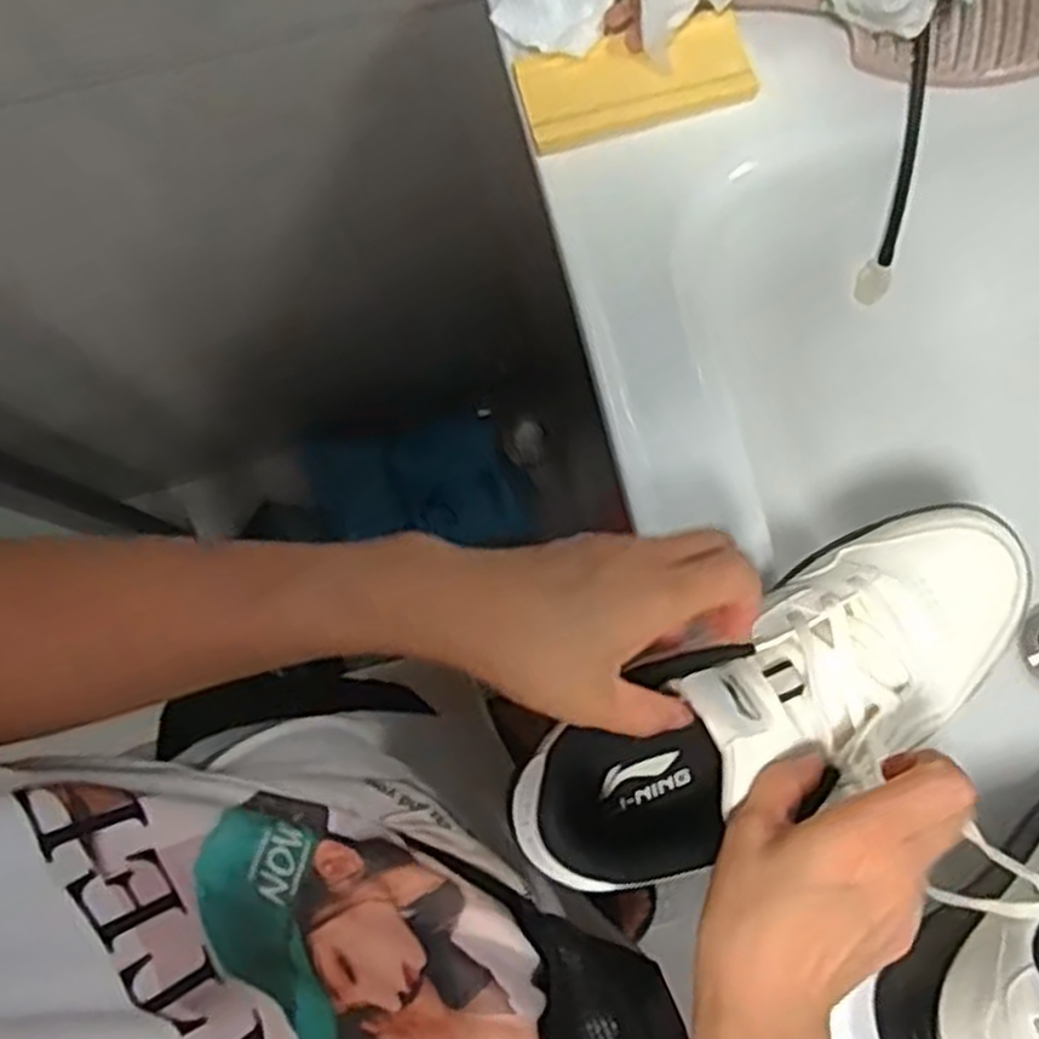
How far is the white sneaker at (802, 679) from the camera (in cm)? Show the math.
Edge pixels: (529, 862), (1028, 556)
Physical span across the line of sight ≈ 27.2 cm
Apparent span = sqrt((1028 - 529)^2 + (862 - 556)^2) = 585 px
Focal length ≈ 950 px
Depth = focal length * physical span / apparent span = 950 * 27.2 / 585 = 44.2 cm
